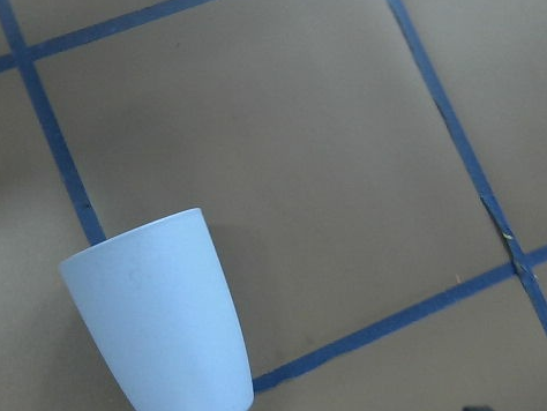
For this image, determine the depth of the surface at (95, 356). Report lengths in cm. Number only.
30.3

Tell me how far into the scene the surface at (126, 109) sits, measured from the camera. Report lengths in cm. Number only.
33.2

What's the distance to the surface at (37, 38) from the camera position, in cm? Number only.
33.1

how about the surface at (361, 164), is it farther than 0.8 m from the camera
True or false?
false

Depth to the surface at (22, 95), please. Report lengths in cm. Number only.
32.4

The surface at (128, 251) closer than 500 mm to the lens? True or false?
true

